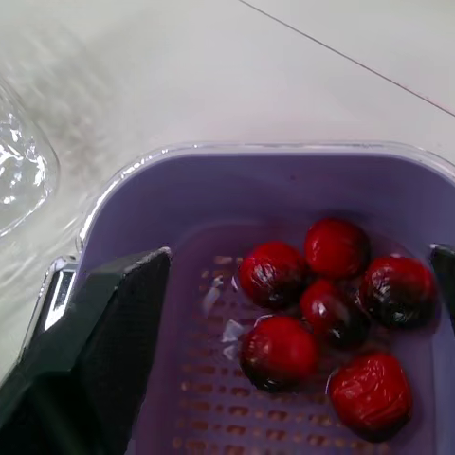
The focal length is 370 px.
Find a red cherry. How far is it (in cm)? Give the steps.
Pixel: (370, 393)
Endpoints: (338, 415), (407, 381)
Size in pixels = √((407 - 338)² + (415 - 381)²) = 77 px
Physical size ≈ 3.0 cm
Distance from the camera = focal length × physical size / size in pixels = 370 × 3.0 / 77 = 14.4 cm
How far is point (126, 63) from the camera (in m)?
0.28
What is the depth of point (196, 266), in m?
0.19
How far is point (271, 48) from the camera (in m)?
0.27
